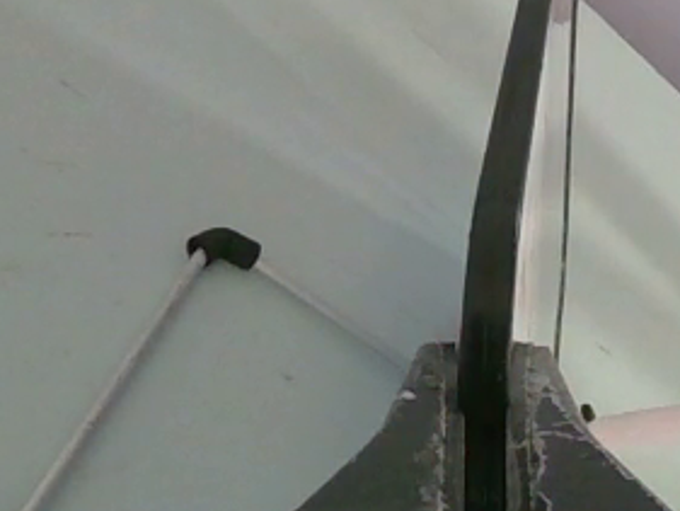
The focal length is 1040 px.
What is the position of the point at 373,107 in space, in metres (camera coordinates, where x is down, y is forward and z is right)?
(-0.069, 0.491, 0.017)

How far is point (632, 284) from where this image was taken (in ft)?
1.747

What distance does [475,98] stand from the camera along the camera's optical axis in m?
0.559

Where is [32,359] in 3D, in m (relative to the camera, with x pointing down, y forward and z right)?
(0.029, 0.305, -0.083)

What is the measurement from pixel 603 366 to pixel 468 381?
1.196ft

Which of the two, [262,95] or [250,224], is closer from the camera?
[250,224]

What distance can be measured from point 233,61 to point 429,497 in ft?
1.238

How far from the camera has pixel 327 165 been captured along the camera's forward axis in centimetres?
44.2

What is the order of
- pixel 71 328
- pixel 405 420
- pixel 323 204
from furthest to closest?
pixel 323 204, pixel 71 328, pixel 405 420

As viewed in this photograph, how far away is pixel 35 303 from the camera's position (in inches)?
12.45

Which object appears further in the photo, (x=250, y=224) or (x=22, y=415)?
(x=250, y=224)

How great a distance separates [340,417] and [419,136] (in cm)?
18.6

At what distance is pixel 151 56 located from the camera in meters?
0.419

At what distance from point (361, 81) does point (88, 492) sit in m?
0.268

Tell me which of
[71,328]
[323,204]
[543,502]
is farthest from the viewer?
[323,204]

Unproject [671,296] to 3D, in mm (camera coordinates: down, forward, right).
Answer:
(23, 553, 182)

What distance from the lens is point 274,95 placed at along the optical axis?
45.1 cm

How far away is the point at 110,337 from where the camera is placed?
32.4 centimetres

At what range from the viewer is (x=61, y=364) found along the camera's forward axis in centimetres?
30.8

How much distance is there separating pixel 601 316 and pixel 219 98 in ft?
0.685

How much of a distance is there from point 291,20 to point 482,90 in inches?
4.95

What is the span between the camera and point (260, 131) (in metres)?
0.429
